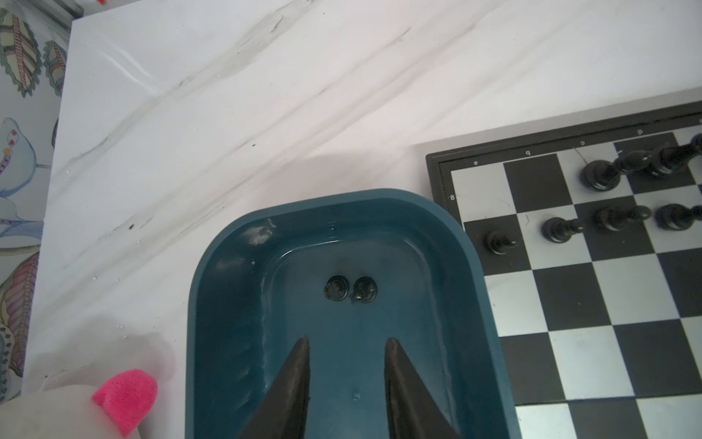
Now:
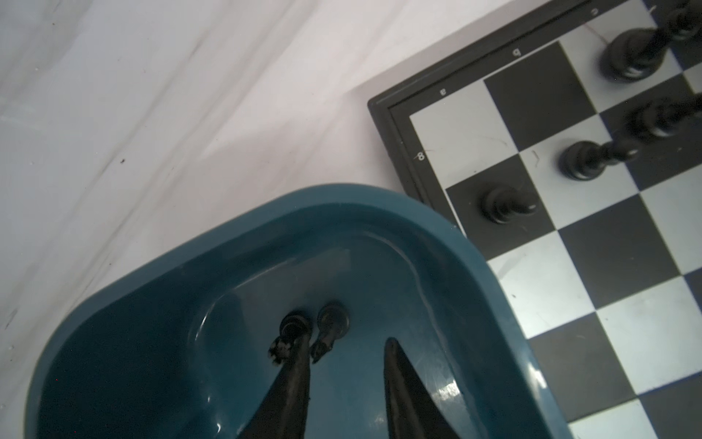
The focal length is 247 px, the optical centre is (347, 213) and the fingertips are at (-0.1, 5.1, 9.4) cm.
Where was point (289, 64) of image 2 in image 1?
[379, 117]
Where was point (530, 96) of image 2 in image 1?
[531, 181]
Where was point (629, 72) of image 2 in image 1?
[596, 185]
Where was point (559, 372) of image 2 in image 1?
[516, 368]
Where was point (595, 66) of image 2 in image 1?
[577, 175]
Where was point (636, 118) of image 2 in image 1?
[597, 214]
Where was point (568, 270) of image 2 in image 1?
[534, 298]
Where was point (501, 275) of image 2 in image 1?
[489, 288]
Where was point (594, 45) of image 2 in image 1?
[578, 162]
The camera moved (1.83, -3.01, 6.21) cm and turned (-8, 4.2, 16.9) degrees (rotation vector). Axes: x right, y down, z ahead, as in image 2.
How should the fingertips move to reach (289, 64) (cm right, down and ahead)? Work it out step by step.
Match in image 1: (379, 117)
Lens distortion: small, but non-square pixels can throw off triangulation
Estimated depth ≈ 14.5 cm
Right of the camera ≈ -3.4 cm
Down from the camera ≈ -8.2 cm
From the fingertips = (right, down, depth) − fingertips = (-3.4, -8.2, 14.5) − (-0.1, 5.1, 9.4) = (-3.3, -13.3, 5.1) cm
Between the fingers? no
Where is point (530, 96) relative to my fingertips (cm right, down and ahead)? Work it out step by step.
Match in image 1: (531, 181)
Lens distortion: small
With the camera's turn undone = (531, 181) rotated by (8, -4.2, -16.9) degrees = (490, 98)
Disparity in x = 490 − 530 = -40 px
Pixels from centre = 490 − 347 = 143 px
Depth = (focal length × move right − pixels from centre × move ahead) / disparity = (247 × 1.83 − 143 × 6.21) / (-40) = (452.01 − 888.03) / (-40) = -436.02 / (-40) = 10.9 cm
Right of the camera ≈ 8.1 cm
Down from the camera ≈ -4.8 cm
From the fingertips = (right, down, depth) − fingertips = (8.1, -4.8, 10.9) − (-0.1, 5.1, 9.4) = (8.2, -9.9, 1.5) cm
Between the fingers? no
